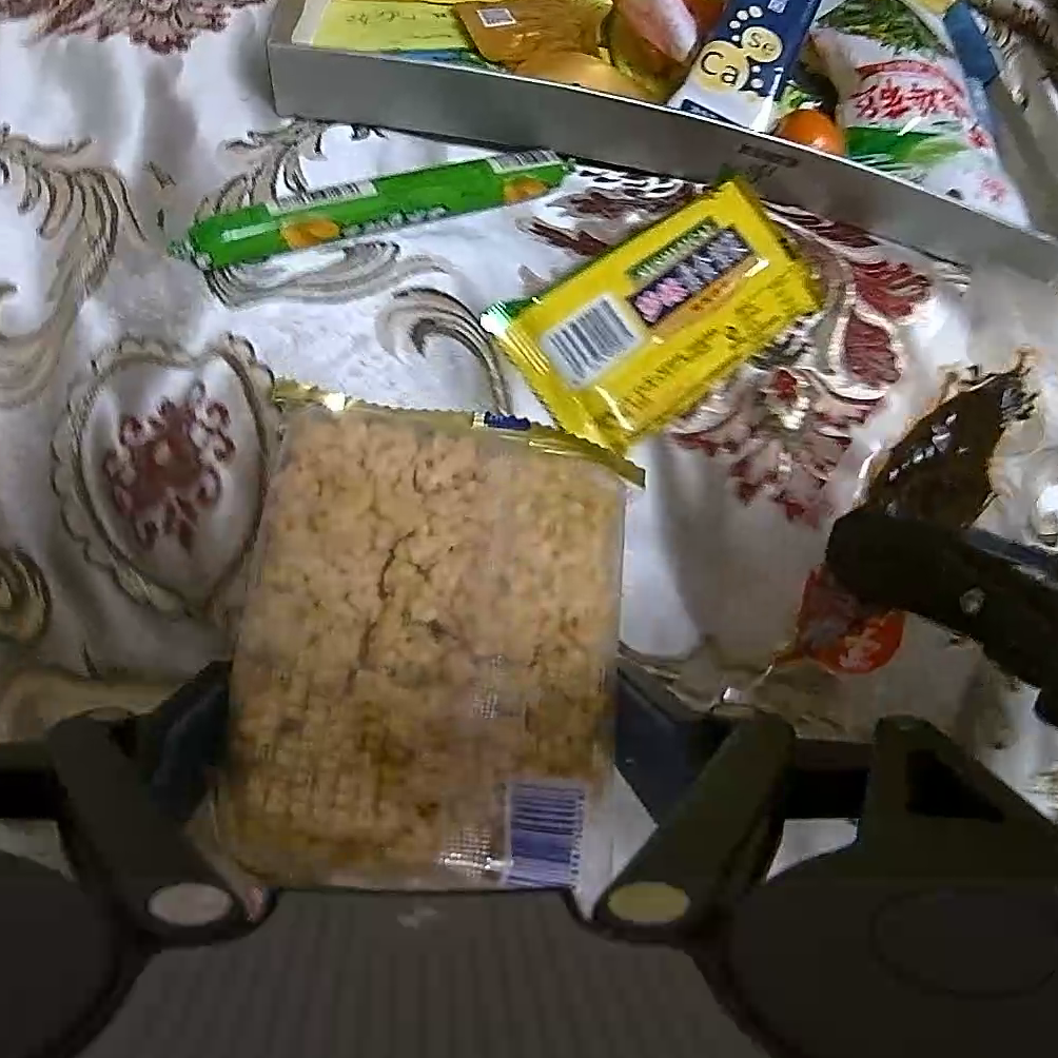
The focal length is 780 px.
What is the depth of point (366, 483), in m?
0.146
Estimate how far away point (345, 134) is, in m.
0.269
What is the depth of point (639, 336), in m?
0.221
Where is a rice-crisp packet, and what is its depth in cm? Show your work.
Position in the image: (426, 641)
Edge pixels: (231, 627), (613, 692)
Size in the image = √((613 - 231)² + (692 - 627)²) = 387 px
Actual size ≈ 7.0 cm
Distance = focal length × actual size / size in the image = 780 × 7.0 / 387 = 14.1 cm
